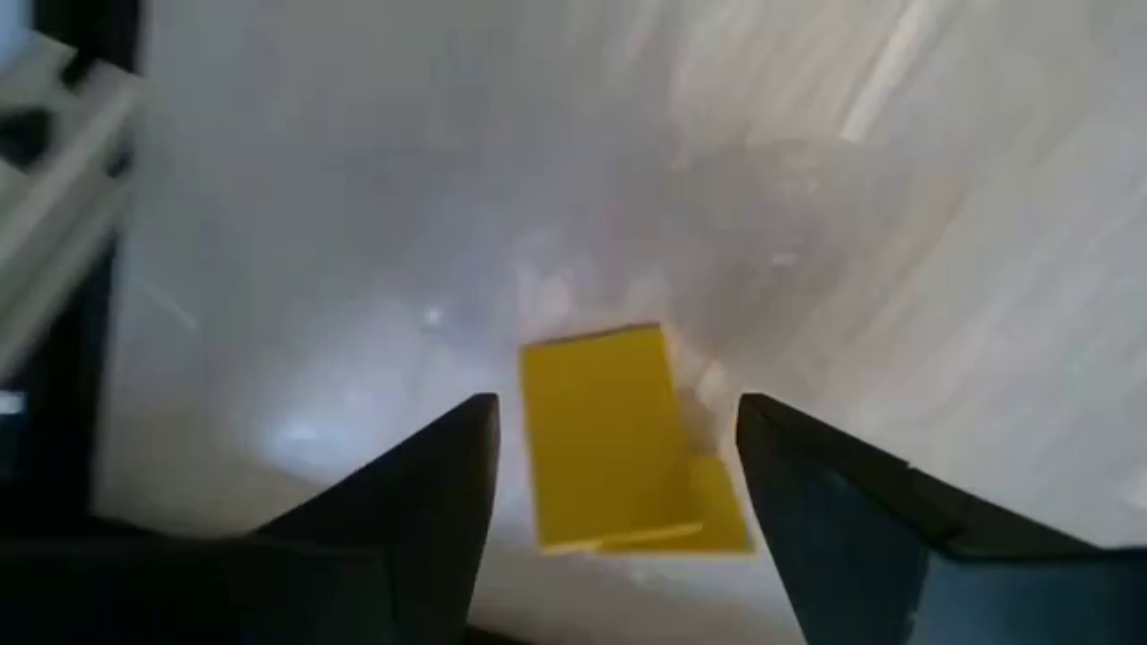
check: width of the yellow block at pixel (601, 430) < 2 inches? Yes
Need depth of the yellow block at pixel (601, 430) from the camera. Approximately 4 inches
